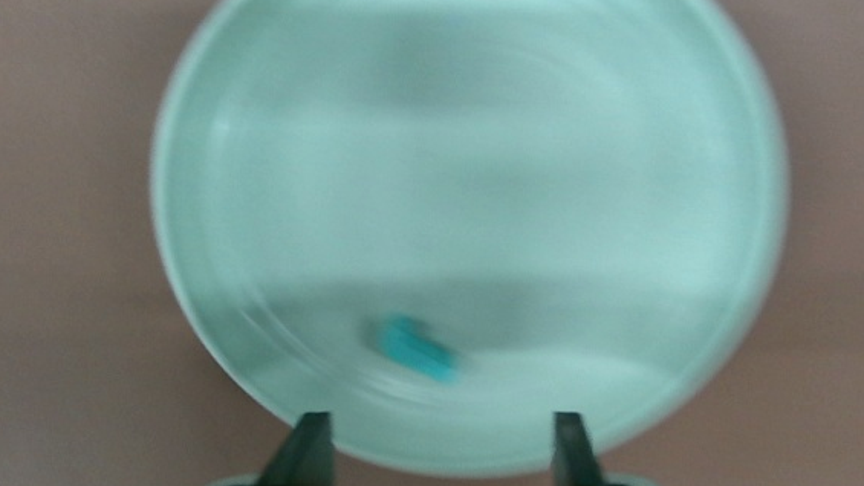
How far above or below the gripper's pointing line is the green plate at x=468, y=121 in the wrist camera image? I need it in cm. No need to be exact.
up: 9 cm
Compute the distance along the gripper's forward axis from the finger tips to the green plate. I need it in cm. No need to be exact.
about 4 cm
